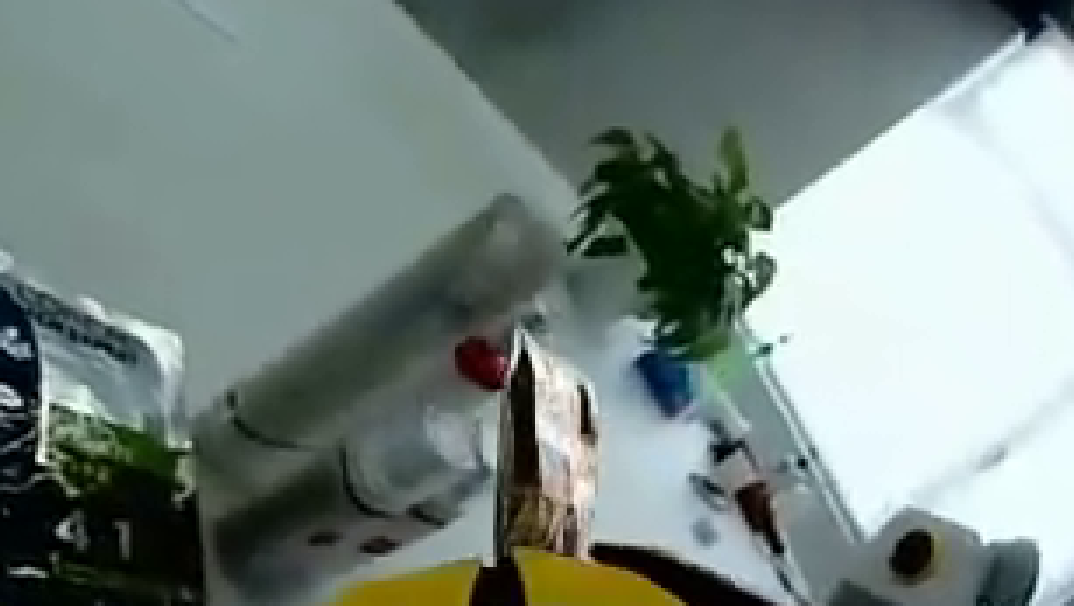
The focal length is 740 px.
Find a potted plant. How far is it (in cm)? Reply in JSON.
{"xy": [645, 215], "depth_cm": 111.5}
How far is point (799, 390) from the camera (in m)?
2.314
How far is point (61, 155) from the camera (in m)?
0.340
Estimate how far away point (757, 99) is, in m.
2.771
